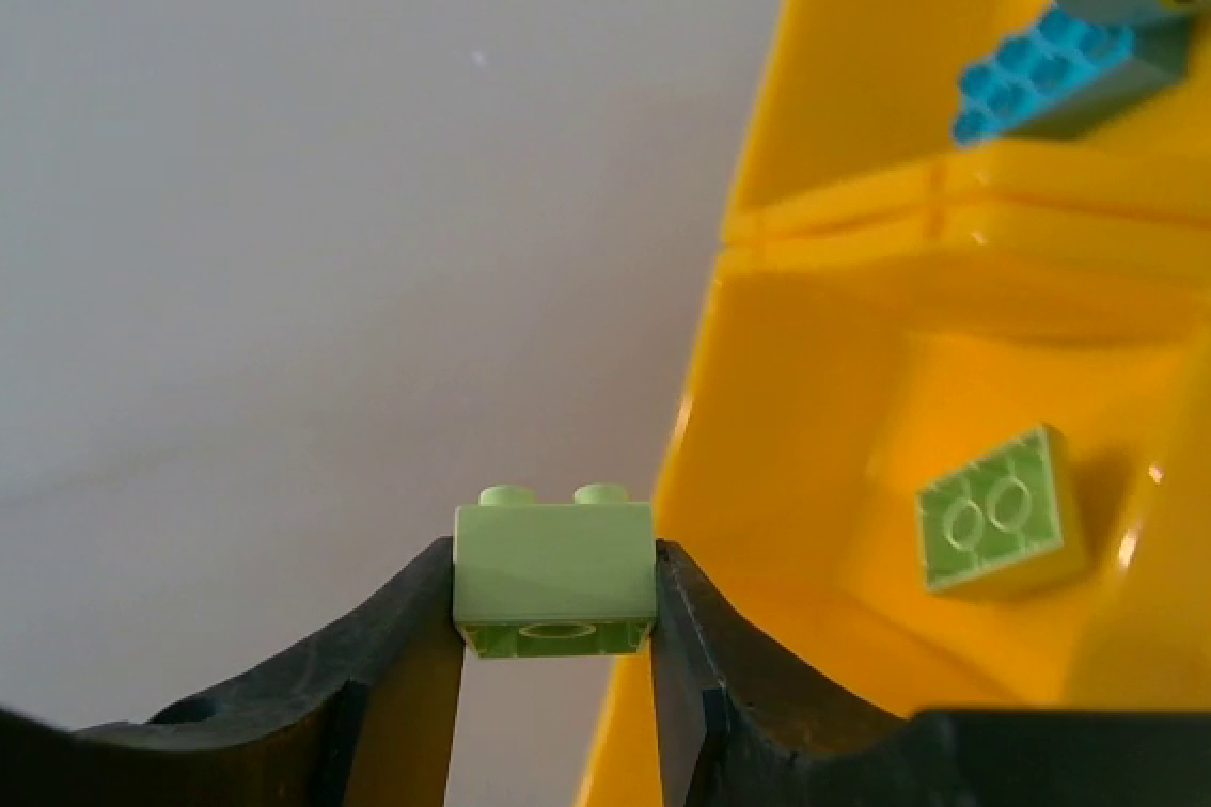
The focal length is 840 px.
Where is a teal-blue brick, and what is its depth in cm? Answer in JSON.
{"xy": [1064, 75], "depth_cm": 22.6}
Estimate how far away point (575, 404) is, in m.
0.408
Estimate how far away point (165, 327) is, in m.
0.366
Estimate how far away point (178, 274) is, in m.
0.364
